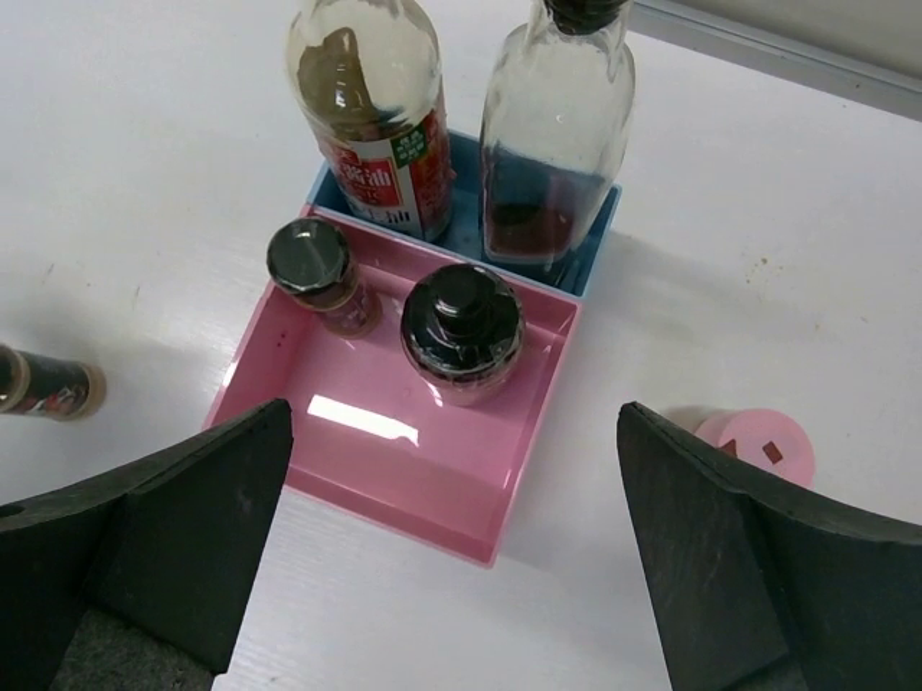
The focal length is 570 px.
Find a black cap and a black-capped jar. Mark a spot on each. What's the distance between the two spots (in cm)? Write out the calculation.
Black cap: pixel (309, 252), depth ≈ 27.7 cm
Black-capped jar: pixel (463, 323), depth ≈ 24.1 cm
Gap across the image ≈ 8.4 cm
Depth gap = 27.7 − 24.1 = 3.6 cm
Distance = √(gap across the image² + depth gap²) = √(8.4² + 3.6²) = 9.1 cm
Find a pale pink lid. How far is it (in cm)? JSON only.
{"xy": [767, 439], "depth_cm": 26.3}
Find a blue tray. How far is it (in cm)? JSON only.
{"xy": [463, 238], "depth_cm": 39.1}
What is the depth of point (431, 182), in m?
0.294
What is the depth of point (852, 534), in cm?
6.2
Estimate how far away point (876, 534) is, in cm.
6.2
